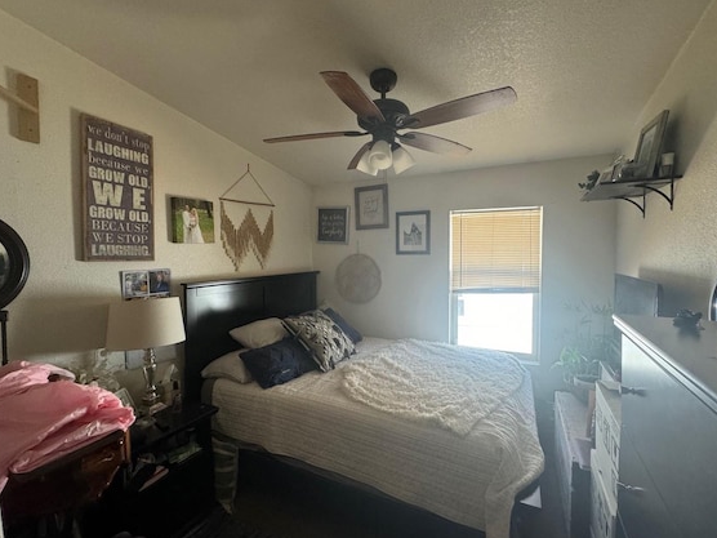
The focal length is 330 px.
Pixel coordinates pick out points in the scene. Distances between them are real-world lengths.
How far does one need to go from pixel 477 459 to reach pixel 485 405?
0.40 metres

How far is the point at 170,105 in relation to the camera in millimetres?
2211

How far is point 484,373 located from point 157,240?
2414 mm

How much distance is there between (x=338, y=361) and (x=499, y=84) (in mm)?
2133

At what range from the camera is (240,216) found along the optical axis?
9.38ft

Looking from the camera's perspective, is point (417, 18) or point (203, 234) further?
point (203, 234)

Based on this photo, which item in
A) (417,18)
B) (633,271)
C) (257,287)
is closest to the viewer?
(417,18)

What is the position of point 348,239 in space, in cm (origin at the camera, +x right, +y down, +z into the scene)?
(-11, -33, 369)

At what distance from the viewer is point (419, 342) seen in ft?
10.2

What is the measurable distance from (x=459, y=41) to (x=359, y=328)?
2.81m

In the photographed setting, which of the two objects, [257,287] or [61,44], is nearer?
[61,44]

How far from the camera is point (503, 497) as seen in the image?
4.69 ft

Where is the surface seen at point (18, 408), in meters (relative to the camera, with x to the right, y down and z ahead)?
(-1.11, 0.45, 1.07)

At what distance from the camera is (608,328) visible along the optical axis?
278 cm

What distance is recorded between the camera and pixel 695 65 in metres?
1.33

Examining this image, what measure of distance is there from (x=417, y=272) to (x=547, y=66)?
2.08m

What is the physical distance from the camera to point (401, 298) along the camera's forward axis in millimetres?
3488

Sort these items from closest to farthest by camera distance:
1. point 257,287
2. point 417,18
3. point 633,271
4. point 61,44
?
point 417,18
point 61,44
point 633,271
point 257,287

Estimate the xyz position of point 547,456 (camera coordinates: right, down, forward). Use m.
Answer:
(1.48, 1.47, 2.64)

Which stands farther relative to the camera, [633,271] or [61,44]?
[633,271]

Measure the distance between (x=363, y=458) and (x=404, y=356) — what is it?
42.9 inches

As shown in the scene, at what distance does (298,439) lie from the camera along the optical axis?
1937 millimetres

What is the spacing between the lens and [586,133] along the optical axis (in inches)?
93.5
